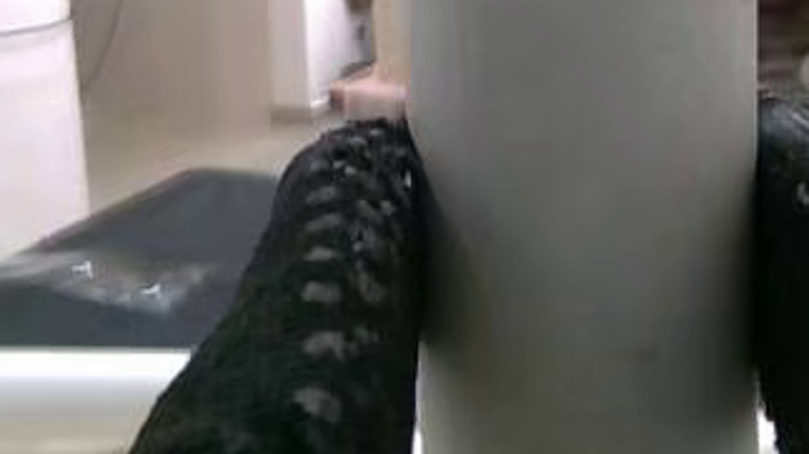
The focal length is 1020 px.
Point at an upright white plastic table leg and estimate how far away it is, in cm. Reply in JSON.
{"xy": [567, 3], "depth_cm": 7.9}
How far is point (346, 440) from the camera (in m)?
0.06
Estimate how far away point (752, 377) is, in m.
0.09
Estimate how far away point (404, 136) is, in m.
0.09
